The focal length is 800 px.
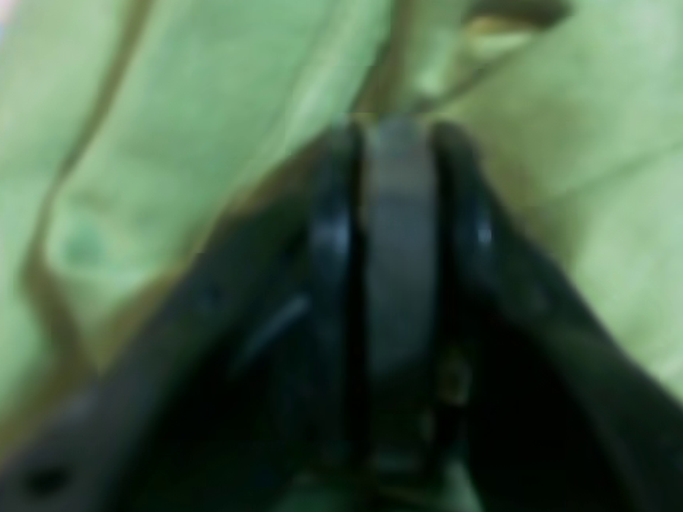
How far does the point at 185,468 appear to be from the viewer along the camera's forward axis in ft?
0.236

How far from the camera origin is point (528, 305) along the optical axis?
0.082 m

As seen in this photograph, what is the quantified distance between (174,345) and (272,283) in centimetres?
1.3

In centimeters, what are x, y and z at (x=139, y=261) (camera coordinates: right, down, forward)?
(-2.6, 0.1, 10.4)

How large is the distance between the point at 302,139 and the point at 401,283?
28 millimetres

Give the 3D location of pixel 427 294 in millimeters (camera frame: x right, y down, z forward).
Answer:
(10, 4, 91)

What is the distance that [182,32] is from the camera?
0.104m

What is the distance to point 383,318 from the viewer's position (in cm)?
9.2

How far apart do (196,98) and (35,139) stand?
2.1 cm

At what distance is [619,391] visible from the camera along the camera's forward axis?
71mm

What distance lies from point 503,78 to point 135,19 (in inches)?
1.96

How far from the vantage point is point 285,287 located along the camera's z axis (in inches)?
3.47

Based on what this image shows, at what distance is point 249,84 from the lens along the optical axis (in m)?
0.106

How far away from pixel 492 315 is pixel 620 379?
0.016 m

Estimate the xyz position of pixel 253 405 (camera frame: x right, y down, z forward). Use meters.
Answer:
(-0.009, 0.015, 0.084)

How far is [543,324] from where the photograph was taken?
0.261ft

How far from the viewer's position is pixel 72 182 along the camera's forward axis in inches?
4.06
